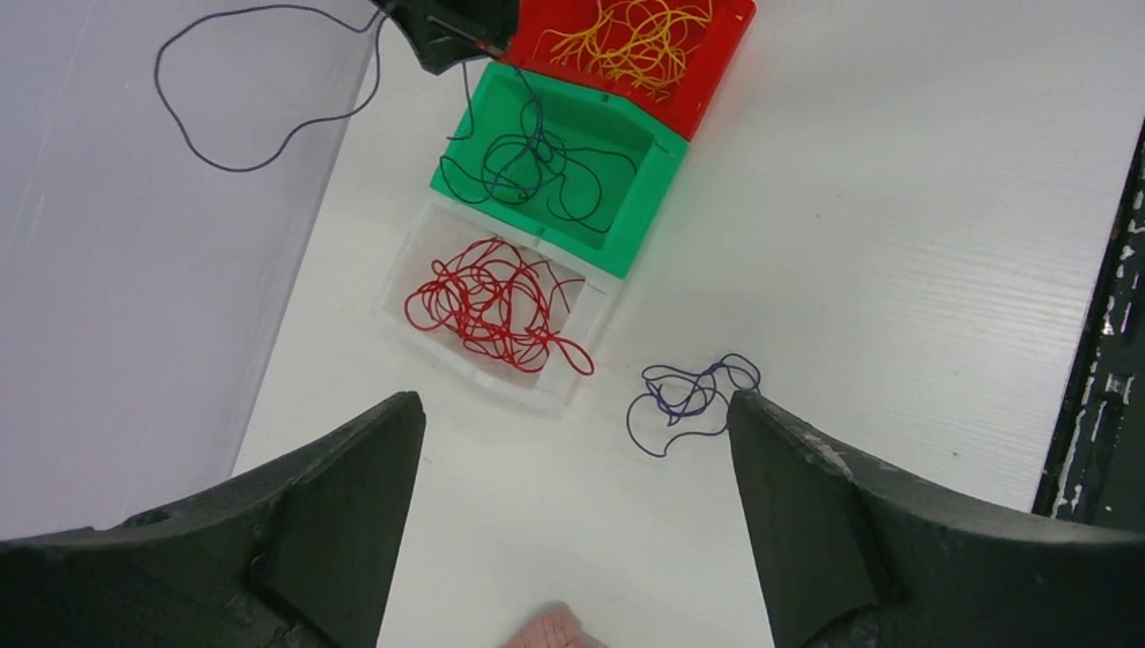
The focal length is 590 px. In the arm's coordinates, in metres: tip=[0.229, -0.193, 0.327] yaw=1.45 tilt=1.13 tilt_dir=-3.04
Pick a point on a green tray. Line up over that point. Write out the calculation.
Green tray: pixel (594, 120)
Spot straight below the gripper: (767, 426)
Gap right in the image ≈ -0.110 m
Gap up in the image ≈ 0.249 m
Image right, in the arm's axes = (cos(yaw), sin(yaw)) = (cos(1.45), sin(1.45)) = (0.121, 0.993)
Image up, in the arm's axes = (-sin(yaw), cos(yaw)) = (-0.993, 0.121)
Move = gap right × image right + gap up × image up = -0.110 × (0.121, 0.993) + 0.249 × (-0.993, 0.121) = (-0.261, -0.079) m
Goal = tip + move = (0.229, -0.193) + (-0.261, -0.079) = (-0.032, -0.272) m
Length of the move = √((-0.261)² + (-0.079)²) = 0.273 m
Lined up already (within 0.02 m)? 0.273 ≥ 0.02, so no
